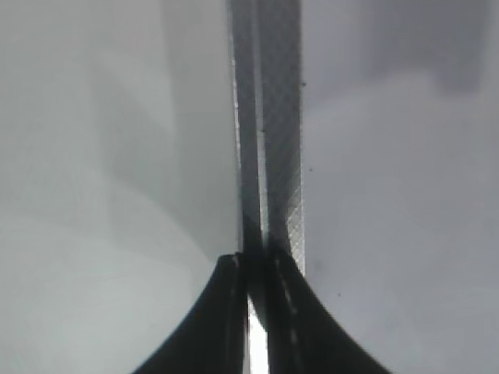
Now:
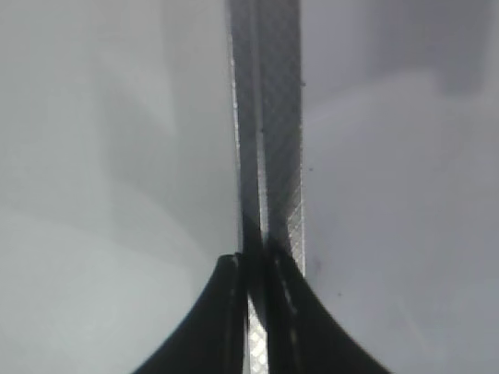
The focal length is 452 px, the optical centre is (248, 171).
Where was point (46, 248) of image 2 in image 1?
[47, 249]
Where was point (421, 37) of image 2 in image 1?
[419, 39]
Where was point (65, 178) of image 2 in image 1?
[67, 179]
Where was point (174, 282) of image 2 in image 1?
[175, 283]
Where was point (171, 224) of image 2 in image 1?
[171, 225]
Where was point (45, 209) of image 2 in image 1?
[46, 210]
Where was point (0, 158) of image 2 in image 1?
[2, 160]
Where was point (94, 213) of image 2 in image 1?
[95, 214]
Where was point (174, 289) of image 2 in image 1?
[175, 291]
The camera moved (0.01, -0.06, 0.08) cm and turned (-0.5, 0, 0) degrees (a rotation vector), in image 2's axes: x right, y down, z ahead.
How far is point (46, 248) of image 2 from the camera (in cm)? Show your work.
In image 1: (47, 249)
Lens distortion: small
Without the rotation = (47, 249) rotated by (0.5, 0, 0) degrees = (47, 245)
Parallax in y = 245 - 248 = -3 px, too small to triangulate
Depth by eye ≈ 14.3 cm
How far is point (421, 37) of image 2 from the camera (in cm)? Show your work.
In image 1: (419, 39)
Lens distortion: small
Without the rotation = (419, 39) rotated by (0.5, 0, 0) degrees = (419, 35)
Parallax in x = 419 - 421 = -2 px, too small to triangulate
Depth by eye ≈ 12.7 cm
